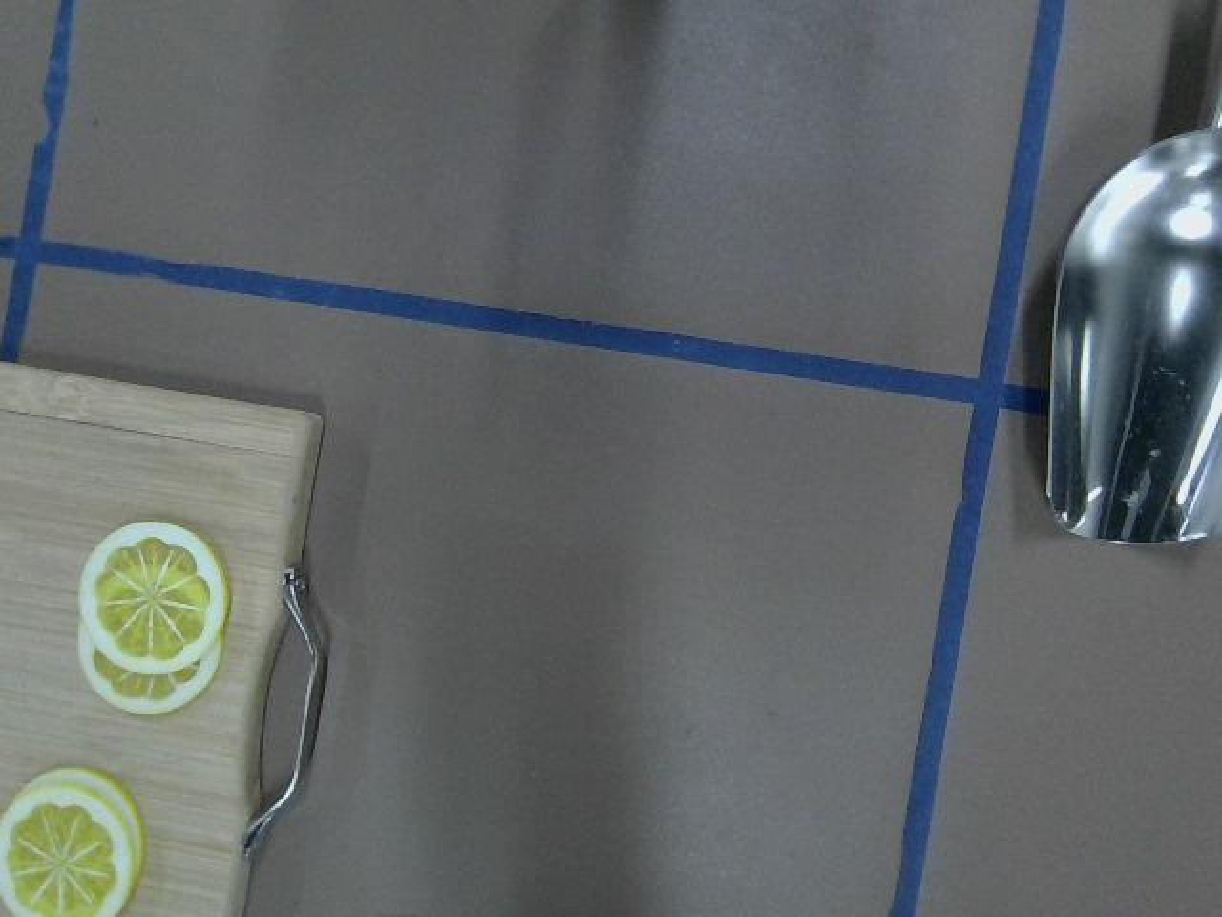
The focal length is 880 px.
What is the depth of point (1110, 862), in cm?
33.7
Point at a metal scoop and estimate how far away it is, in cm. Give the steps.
Pixel: (1146, 363)
Endpoints: (1133, 159), (1133, 543)
Size in the image = 543 - 159 = 384 px
True size: about 13.8 cm
Distance = focal length * true size / size in the image = 880 * 13.8 / 384 = 31.6 cm
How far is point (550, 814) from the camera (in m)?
0.351
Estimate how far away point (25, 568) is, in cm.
35.1
